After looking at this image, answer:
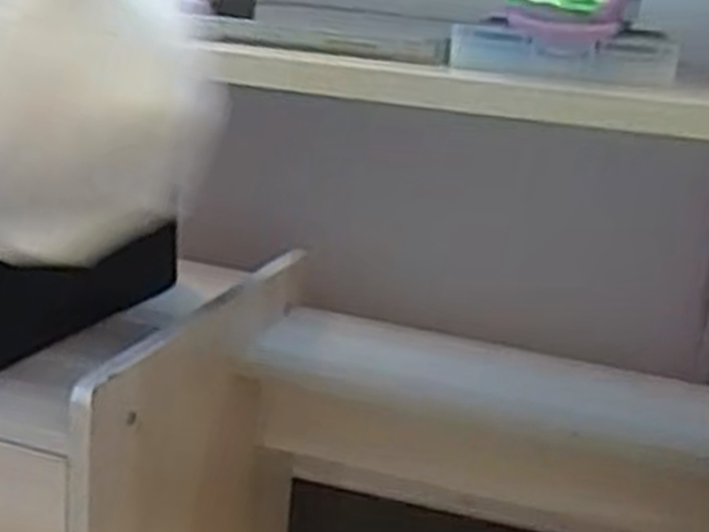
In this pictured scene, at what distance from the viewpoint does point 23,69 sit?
333 mm

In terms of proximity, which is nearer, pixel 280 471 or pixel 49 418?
pixel 49 418

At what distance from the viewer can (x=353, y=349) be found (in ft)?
3.06

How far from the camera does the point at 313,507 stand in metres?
1.18

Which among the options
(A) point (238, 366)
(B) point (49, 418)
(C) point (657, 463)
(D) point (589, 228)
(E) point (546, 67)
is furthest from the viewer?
(D) point (589, 228)

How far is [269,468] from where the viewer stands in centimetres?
102.2

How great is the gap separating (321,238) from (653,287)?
13.62 inches

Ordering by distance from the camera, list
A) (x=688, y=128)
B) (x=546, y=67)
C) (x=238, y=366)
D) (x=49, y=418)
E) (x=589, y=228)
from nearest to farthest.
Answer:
(x=688, y=128), (x=546, y=67), (x=49, y=418), (x=238, y=366), (x=589, y=228)

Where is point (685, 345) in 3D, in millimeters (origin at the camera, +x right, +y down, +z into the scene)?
(332, 79, 1058)

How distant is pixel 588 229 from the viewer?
1.03 m

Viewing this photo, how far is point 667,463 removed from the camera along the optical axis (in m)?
0.80

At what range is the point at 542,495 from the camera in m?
0.88

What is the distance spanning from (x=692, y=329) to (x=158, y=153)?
2.590 ft

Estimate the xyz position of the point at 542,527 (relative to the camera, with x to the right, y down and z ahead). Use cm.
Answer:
(19.8, 27.5, 111.4)

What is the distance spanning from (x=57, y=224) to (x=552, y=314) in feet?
2.62

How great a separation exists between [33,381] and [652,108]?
0.51 metres

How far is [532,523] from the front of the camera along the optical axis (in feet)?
3.64

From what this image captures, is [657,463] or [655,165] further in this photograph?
[655,165]

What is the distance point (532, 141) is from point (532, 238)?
123 mm

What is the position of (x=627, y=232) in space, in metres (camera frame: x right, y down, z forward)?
(0.261, -0.032, 1.013)

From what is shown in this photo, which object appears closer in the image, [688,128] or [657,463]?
[688,128]

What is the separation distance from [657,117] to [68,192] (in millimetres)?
239

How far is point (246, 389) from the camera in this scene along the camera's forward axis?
0.91m
